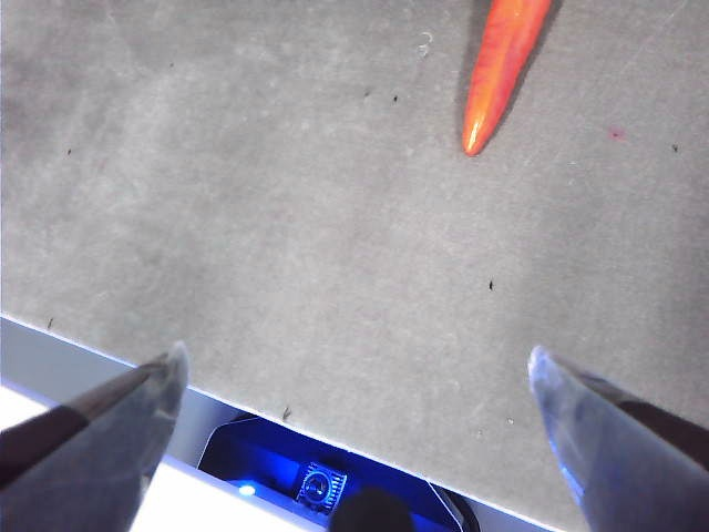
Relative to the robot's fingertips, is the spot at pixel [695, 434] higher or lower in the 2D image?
lower
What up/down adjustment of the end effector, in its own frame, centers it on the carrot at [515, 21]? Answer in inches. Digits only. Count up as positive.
+4.1
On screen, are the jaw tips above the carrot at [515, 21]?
no
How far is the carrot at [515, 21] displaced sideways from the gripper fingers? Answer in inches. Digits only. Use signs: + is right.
+4.1
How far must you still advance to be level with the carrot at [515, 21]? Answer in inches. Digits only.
10.5
